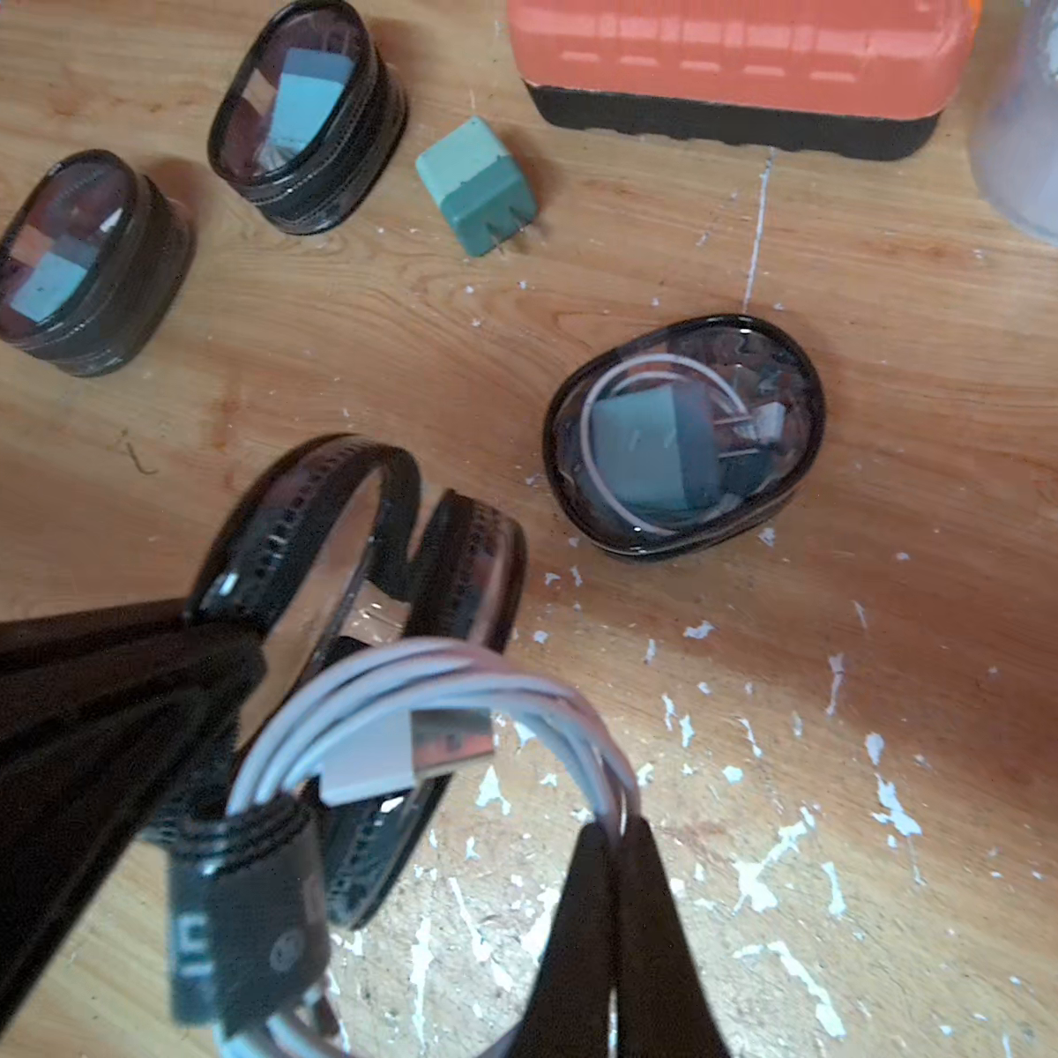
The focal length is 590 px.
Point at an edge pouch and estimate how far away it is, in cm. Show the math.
Position in the image: (82, 256)
Edges: (34, 357), (144, 174)
Apparent size = sqrt((144 - 34)**2 + (357 - 174)**2) = 214 px
Physical size ~ 9.8 cm
Distance from the camera = focal length * physical size / apparent size = 590 * 9.8 / 214 = 27.0 cm
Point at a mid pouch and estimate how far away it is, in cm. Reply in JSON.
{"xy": [682, 431], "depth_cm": 24.4}
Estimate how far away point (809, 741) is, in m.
0.222
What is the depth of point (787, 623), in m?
0.233
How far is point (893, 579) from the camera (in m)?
0.232
